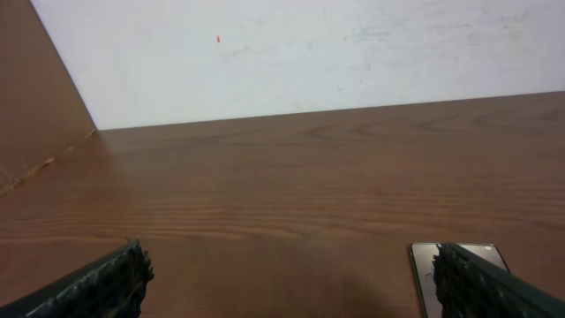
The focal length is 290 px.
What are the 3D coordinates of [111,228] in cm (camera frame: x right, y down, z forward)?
(-22.5, 8.9, 36.9)

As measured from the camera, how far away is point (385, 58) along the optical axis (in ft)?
1.77

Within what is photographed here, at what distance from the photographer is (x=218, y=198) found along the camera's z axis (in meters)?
0.40

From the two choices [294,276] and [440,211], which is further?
[440,211]

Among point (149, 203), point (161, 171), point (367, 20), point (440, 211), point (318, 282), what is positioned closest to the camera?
point (318, 282)

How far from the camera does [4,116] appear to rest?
0.49 m

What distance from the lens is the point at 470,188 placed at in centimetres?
34.7

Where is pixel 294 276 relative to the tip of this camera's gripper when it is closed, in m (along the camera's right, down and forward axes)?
(0.010, 0.079, 0.180)

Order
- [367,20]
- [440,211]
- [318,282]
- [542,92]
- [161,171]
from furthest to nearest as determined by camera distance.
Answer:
[542,92], [367,20], [161,171], [440,211], [318,282]

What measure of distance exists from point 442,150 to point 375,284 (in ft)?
0.85

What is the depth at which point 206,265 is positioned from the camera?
0.30 m

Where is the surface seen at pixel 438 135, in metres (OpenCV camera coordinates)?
(0.247, -0.038, 0.461)

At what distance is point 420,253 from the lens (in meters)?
0.28

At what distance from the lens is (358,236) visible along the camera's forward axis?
306 mm

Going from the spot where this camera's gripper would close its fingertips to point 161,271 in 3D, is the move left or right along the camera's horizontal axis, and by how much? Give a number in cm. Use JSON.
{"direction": "left", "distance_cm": 12.8}

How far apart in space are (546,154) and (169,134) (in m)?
0.64

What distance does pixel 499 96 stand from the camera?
554 mm

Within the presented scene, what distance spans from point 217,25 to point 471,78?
494mm

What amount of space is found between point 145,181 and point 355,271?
0.35m

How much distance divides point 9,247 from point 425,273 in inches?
19.24

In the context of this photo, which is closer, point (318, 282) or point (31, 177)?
point (318, 282)

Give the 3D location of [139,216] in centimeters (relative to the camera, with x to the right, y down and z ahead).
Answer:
(-19.5, 7.7, 38.2)

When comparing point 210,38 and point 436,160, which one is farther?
point 210,38

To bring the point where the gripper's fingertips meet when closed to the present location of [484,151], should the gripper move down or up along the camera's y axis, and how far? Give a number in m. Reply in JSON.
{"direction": "up", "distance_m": 0.045}

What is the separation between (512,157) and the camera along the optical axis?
38.7 cm

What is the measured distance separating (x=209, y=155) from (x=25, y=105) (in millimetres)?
358

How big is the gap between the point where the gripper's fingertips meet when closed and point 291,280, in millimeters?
194
